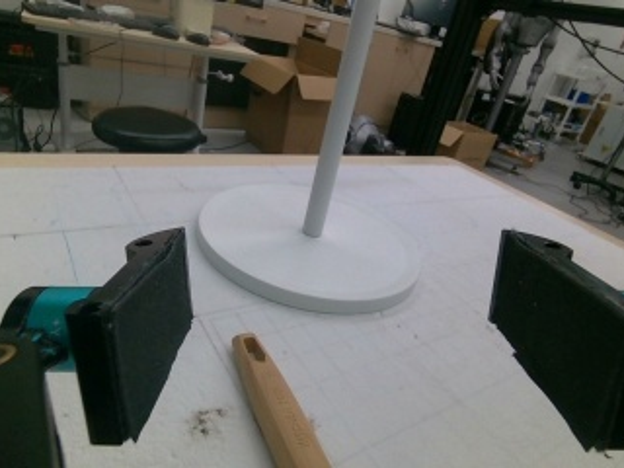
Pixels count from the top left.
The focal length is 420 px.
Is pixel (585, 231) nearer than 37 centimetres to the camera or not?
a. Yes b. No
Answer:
b
